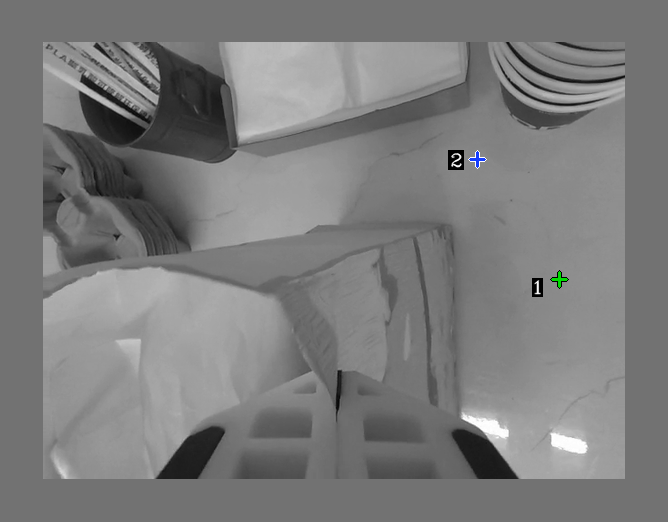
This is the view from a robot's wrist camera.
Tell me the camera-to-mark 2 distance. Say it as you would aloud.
thirty centimetres
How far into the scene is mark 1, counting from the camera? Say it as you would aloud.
twenty-nine centimetres
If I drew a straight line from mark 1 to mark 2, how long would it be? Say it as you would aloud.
twelve centimetres
